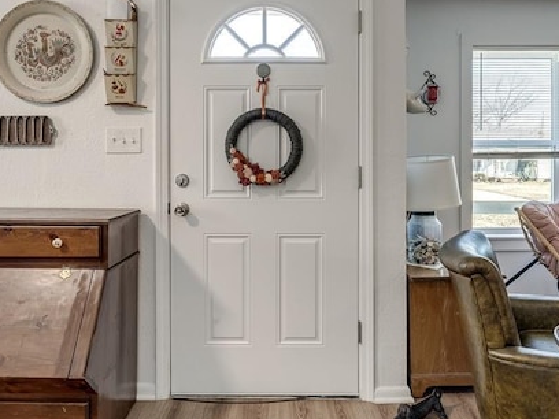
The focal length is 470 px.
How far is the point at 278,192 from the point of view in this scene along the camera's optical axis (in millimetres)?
2307

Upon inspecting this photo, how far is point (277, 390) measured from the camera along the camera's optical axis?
2.38 m

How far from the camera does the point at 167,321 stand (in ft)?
7.67

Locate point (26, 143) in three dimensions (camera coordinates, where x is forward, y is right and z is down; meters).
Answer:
(2.26, -1.23, -0.33)

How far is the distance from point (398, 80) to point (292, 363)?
1495mm

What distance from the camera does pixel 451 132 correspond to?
3.62 metres

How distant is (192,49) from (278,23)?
1.47ft

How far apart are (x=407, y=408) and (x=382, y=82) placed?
1.52 metres

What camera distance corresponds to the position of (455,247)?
6.22 feet

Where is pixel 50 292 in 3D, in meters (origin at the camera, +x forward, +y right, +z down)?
(1.85, -0.90, 0.32)

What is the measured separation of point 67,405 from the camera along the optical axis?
183cm

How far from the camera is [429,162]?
2.55m

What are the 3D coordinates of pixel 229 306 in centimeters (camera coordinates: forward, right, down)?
(235, -25, 47)

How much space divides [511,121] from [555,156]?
44 centimetres

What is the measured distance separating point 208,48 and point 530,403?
1983mm

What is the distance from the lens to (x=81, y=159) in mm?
2279

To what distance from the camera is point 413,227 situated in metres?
2.61

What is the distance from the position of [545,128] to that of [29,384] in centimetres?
377
